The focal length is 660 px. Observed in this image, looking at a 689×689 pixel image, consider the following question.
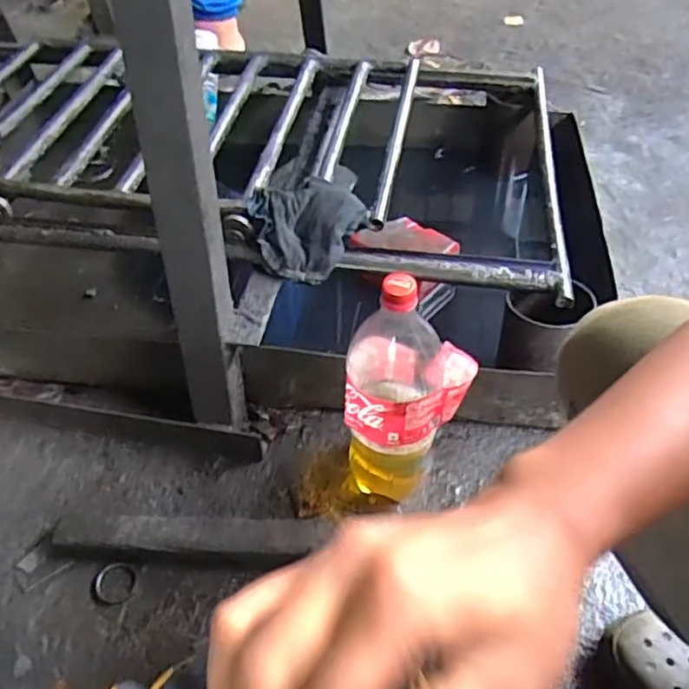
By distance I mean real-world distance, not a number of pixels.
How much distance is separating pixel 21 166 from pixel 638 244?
0.924 metres

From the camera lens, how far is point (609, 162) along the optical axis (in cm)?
122.2

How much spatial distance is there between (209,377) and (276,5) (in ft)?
3.652

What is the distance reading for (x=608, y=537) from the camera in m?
0.245

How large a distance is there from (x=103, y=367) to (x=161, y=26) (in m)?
0.434

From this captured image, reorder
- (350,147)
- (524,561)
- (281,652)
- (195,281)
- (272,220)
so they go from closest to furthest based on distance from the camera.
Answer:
(281,652) < (524,561) < (195,281) < (272,220) < (350,147)

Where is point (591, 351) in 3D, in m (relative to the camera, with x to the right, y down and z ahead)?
(0.153, 0.004, 0.405)

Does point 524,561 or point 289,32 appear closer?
point 524,561

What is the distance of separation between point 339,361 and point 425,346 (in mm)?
145

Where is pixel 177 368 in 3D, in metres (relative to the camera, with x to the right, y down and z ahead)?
(-0.202, 0.029, 0.794)

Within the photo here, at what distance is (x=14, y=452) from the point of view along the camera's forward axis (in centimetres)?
80.3

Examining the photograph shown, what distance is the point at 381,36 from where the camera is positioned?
1.531 m

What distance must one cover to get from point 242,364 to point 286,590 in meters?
0.576

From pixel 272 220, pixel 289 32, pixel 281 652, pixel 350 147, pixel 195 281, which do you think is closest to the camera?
pixel 281 652

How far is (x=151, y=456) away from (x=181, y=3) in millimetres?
512

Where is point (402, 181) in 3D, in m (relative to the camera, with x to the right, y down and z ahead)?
(0.112, -0.316, 1.271)

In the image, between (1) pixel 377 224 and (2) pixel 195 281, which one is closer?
(2) pixel 195 281

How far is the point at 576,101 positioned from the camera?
1.381m

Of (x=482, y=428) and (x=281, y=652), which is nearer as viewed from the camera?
(x=281, y=652)

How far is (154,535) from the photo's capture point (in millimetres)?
702

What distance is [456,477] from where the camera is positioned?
0.781 meters

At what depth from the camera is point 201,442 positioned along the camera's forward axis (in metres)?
0.785

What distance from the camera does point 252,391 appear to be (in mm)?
827
